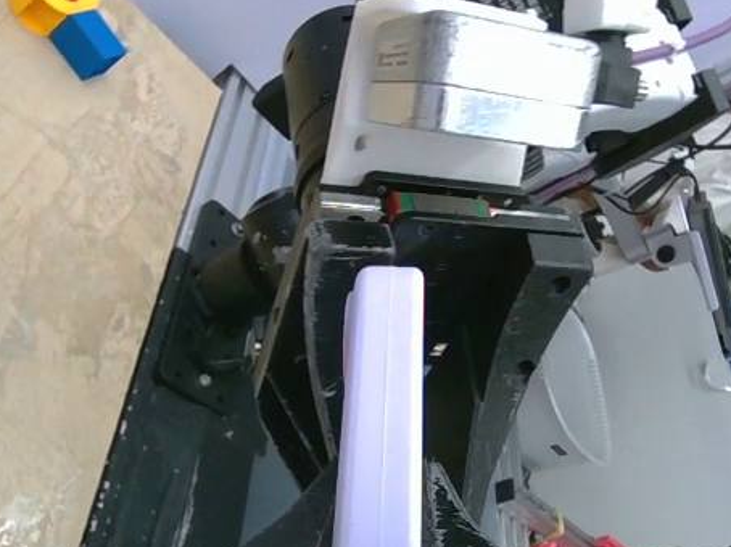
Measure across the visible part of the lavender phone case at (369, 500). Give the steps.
Physical span ≈ 1.2 cm
Edge pixels: (335, 500), (421, 501)
Apparent span = √((421 − 335)² + (501 − 500)²) = 86 px
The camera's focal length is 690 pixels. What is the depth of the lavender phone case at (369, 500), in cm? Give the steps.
Depth = focal length × physical span ÷ apparent span = 690 × 1.2 ÷ 86 = 9.6 cm
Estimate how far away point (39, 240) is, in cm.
46.2
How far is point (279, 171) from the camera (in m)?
0.738
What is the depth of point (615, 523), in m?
2.329
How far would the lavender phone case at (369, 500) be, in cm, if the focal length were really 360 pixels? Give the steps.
Depth = focal length × physical span ÷ apparent span = 360 × 1.2 ÷ 86 = 5.0 cm
